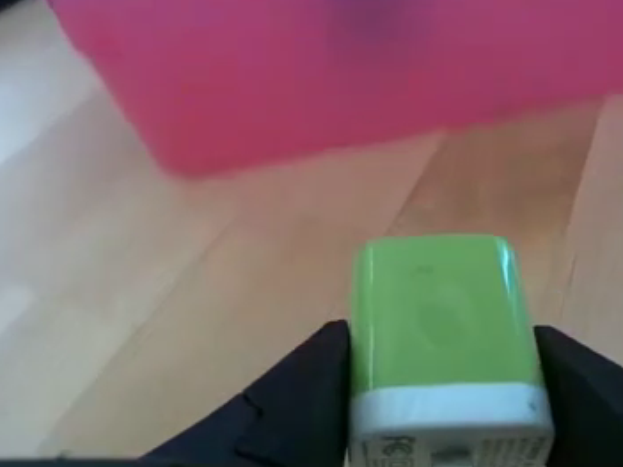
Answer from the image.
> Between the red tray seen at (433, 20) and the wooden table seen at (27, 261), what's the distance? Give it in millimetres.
137 millimetres
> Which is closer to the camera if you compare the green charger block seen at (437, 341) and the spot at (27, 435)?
the green charger block seen at (437, 341)
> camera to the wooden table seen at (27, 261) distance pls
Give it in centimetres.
17.8 centimetres
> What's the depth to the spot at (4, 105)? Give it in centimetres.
24.5 centimetres
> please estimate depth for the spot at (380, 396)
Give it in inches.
3.4 inches
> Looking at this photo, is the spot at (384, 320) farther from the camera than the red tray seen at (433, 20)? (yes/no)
no
